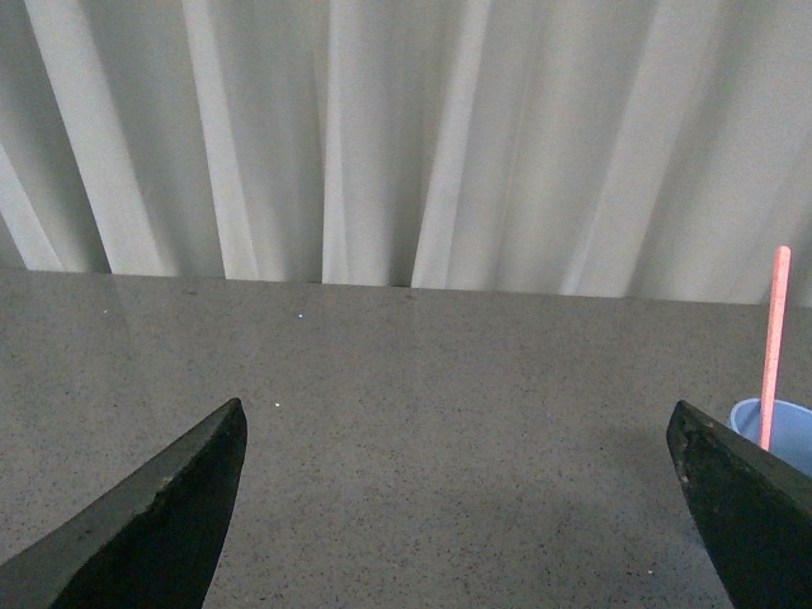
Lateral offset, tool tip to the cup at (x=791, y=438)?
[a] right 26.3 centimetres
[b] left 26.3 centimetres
[a] right 26.3 centimetres
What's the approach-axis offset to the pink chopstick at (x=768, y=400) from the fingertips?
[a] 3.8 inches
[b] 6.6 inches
[b] 6.6 inches
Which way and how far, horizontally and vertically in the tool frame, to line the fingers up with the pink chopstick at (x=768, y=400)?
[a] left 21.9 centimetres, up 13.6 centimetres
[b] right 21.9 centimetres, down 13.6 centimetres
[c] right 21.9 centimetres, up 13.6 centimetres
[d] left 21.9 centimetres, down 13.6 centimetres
[b] right 21.9 centimetres, down 13.6 centimetres
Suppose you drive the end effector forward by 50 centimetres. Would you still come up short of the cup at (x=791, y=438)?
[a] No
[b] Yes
[a] No
